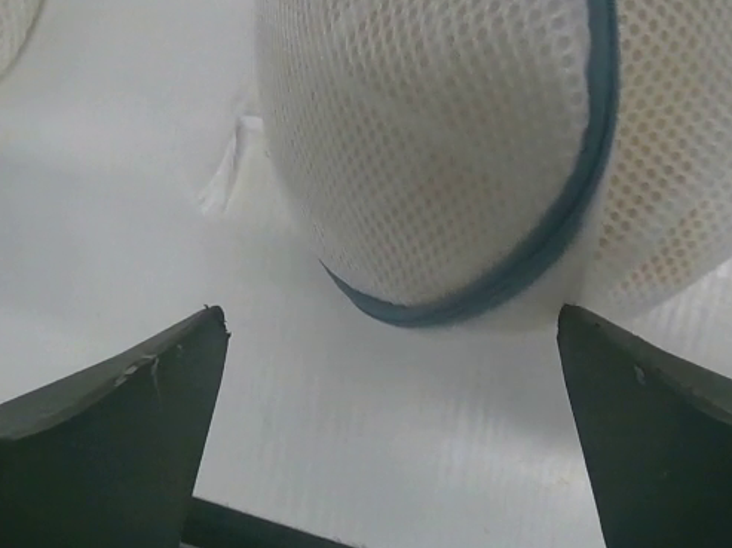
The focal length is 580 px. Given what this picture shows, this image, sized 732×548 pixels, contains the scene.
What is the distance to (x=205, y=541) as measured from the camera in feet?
0.881

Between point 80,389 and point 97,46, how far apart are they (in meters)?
0.220

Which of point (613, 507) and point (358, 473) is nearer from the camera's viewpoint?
point (613, 507)

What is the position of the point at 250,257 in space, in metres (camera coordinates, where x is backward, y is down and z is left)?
(-0.250, -0.007, 0.049)

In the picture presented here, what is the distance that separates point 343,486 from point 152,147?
16.9 cm

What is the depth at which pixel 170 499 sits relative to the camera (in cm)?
11.7

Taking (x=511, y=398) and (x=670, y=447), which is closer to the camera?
(x=670, y=447)

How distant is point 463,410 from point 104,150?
0.640 ft

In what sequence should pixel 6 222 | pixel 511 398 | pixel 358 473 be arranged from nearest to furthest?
1. pixel 511 398
2. pixel 358 473
3. pixel 6 222

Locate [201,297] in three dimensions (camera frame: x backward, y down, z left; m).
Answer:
(-0.258, 0.010, 0.072)

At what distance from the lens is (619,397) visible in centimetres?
11.0

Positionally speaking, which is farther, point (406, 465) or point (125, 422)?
point (406, 465)

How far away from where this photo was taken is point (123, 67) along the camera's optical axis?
0.850 feet

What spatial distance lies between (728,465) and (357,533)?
19.9cm

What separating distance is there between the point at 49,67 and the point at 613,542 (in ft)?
0.954

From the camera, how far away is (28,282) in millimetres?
283

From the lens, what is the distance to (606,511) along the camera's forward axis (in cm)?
11.8

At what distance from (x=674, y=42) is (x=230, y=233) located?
0.602 ft

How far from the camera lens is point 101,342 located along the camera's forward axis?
0.274 meters

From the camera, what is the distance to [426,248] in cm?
15.6

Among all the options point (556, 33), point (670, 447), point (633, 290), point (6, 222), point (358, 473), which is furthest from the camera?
point (6, 222)

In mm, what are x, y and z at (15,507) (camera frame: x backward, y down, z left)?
(-72, 28, 42)

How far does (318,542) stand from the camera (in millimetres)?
253
